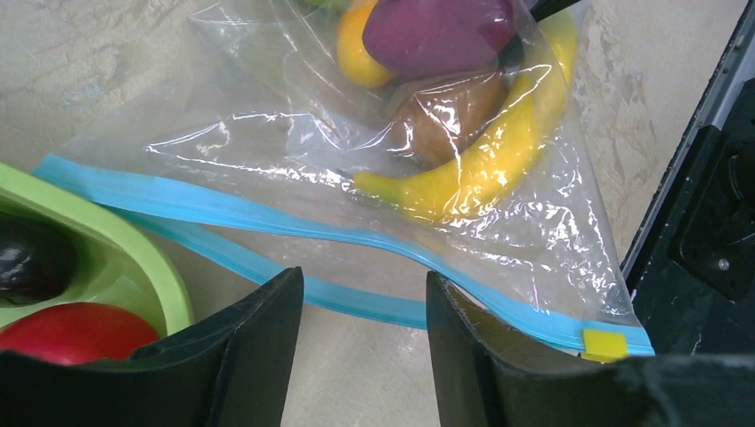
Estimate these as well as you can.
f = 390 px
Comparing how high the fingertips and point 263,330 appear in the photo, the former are higher.
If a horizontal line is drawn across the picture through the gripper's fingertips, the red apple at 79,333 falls below it.
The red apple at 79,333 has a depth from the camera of 15.3 cm.
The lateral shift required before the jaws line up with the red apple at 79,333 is 11.5 cm left.
